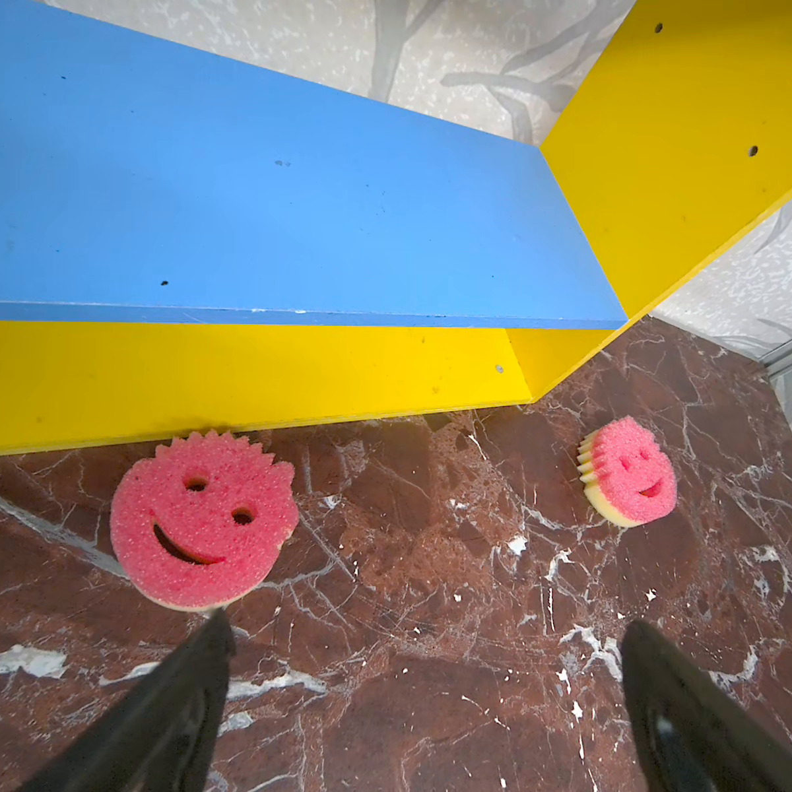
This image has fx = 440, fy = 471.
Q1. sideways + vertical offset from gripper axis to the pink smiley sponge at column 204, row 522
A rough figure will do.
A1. 5 inches to the left; 4 inches down

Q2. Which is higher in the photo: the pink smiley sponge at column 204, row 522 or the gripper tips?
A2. the pink smiley sponge at column 204, row 522

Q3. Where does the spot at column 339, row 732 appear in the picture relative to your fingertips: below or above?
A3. below

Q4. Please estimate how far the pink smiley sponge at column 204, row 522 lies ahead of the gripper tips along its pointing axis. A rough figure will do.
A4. 6 inches

